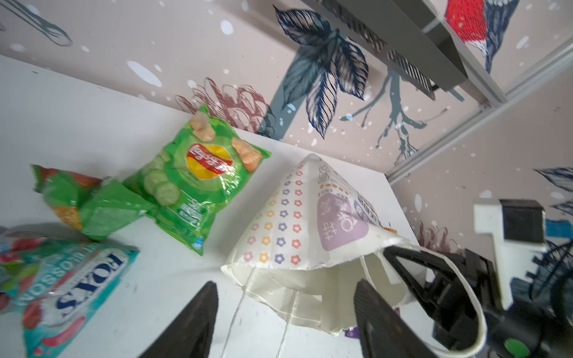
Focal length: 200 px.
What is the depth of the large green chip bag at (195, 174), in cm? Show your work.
Real size ≈ 13.6 cm
Endpoints: (162, 150), (229, 200)
Size in pixels = √((229 − 162)² + (200 − 150)²) = 84 px
Distance = focal length × real size / size in pixels = 200 × 13.6 / 84 = 32.4 cm
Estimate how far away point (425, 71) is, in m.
0.352
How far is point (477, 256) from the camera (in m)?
0.239
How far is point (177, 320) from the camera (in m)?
0.069
